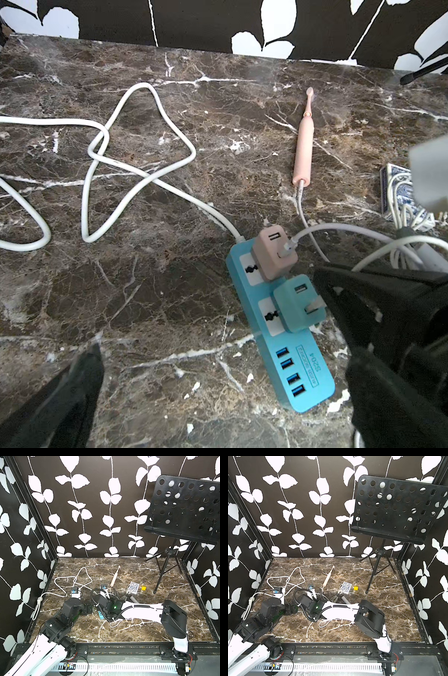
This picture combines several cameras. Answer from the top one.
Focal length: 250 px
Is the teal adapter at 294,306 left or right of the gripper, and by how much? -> Right by 66 mm.
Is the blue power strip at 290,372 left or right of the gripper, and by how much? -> Right by 66 mm.
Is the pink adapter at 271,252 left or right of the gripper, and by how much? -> Right by 50 mm.
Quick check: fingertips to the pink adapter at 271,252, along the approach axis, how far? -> Around 137 mm.
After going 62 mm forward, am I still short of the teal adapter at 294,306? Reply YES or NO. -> YES.
